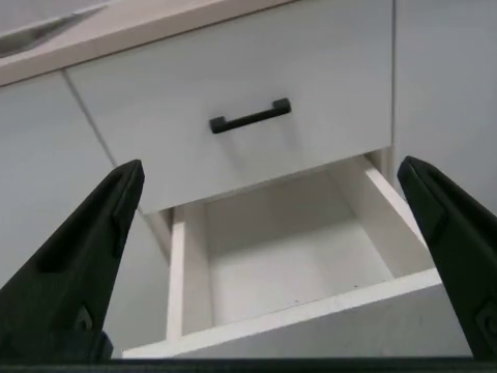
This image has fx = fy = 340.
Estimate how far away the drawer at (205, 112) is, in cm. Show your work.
Actual size: about 37.2 cm
Edges: (104, 141), (390, 60)
Size in pixels = sqrt((390 - 104)^2 + (141 - 60)^2) = 297 px
Distance = focal length * actual size / size in pixels = 340 * 37.2 / 297 = 42.6 cm
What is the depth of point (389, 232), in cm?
49.8
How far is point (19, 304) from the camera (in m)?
0.07
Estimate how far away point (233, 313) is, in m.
0.54
